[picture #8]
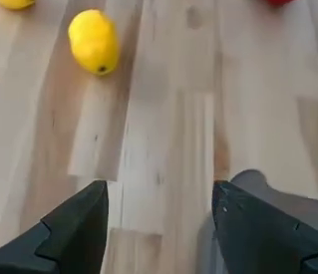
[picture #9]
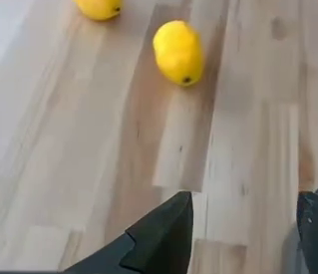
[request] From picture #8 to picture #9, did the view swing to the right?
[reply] no
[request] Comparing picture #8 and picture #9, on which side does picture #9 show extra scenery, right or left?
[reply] left
